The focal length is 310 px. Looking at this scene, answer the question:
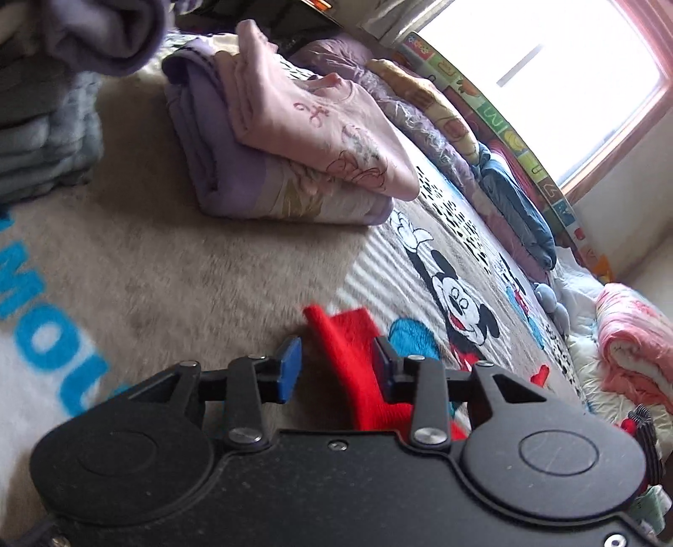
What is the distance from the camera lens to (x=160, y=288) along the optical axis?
13.7 cm

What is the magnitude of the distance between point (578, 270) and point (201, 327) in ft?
5.853

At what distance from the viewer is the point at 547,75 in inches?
47.12

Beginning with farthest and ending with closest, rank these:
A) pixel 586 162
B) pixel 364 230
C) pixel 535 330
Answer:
pixel 586 162 → pixel 535 330 → pixel 364 230

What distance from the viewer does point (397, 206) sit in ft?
1.524

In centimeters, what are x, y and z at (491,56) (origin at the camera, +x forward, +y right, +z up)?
(124.8, 83.1, 116.3)

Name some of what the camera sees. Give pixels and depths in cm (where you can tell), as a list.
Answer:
- rolled pink quilt [634,341]
- garment [345,336]: 18.2 cm

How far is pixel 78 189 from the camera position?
126mm

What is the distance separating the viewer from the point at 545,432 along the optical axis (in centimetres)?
5.3

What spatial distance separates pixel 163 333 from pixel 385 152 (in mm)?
245

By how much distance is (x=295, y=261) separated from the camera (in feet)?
0.724

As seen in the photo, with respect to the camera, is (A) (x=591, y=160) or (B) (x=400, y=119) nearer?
(B) (x=400, y=119)

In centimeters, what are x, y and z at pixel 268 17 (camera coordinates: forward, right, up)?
(134.5, -40.7, 147.0)

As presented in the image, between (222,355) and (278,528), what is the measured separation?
113mm

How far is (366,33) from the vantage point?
124.4 cm

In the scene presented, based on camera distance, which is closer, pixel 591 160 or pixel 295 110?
pixel 295 110

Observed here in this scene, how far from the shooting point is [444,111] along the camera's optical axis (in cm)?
110.7

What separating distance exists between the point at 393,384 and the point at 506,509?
6.1 cm
